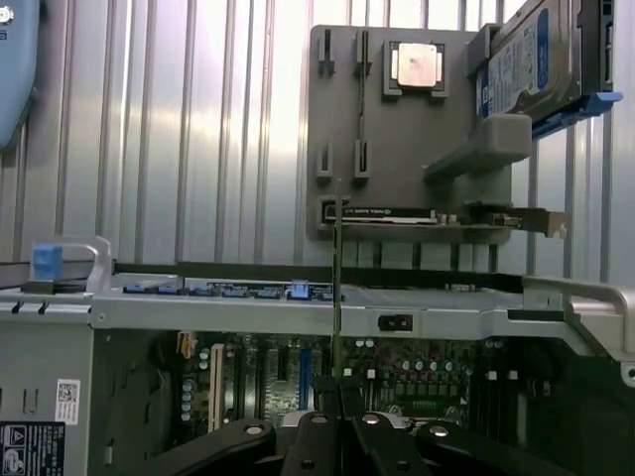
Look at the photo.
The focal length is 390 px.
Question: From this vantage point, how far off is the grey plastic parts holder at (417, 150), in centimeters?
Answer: I'd say 39.1 cm.

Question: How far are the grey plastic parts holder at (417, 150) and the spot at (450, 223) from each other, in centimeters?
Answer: It comes to 10.9 cm.

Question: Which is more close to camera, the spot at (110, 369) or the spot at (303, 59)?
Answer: The spot at (110, 369) is closer.

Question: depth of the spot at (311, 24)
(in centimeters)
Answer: About 39.9 cm from the camera.

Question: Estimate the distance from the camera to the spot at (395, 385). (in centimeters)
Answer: Looks like 37.1 cm.

